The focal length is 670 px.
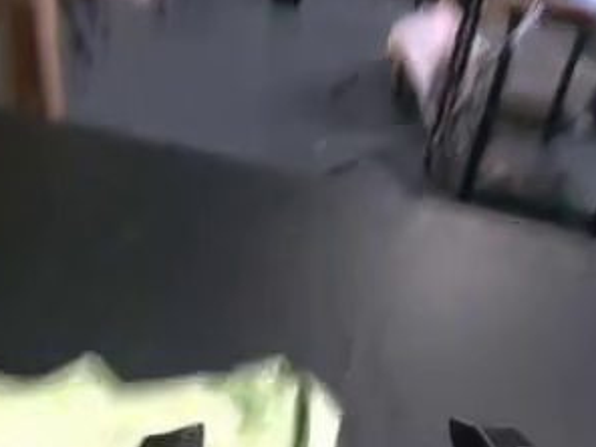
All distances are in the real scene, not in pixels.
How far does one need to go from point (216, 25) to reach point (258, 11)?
2.057 feet

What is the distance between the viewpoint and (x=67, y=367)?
374 mm

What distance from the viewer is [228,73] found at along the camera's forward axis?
3.48m

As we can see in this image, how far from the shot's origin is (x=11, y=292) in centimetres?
42.6

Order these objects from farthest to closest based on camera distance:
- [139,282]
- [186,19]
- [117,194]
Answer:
[186,19], [117,194], [139,282]

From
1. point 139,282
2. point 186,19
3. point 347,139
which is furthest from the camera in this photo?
point 186,19

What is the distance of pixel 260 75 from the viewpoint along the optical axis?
11.577ft

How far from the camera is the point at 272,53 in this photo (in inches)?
153.07

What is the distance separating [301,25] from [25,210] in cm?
423.5

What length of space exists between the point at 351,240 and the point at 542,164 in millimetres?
2668

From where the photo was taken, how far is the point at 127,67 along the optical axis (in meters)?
3.32

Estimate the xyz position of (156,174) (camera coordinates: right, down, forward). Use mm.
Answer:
(-125, -42, 591)

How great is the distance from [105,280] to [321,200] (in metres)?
0.22

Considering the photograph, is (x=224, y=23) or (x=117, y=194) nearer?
(x=117, y=194)

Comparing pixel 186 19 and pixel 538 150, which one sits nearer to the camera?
pixel 538 150

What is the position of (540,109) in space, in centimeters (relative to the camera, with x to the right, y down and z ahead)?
(127.1, -59.0, 353.0)

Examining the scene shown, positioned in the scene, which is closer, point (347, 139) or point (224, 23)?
point (347, 139)

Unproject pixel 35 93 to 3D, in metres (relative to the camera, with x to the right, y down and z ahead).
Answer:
(-0.474, -0.232, 1.215)

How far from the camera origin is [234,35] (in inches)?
161.55

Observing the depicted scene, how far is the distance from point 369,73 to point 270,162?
1452 mm

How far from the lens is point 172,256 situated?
1.592 ft

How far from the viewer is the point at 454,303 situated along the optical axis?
483 mm

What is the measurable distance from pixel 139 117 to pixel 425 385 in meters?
2.58
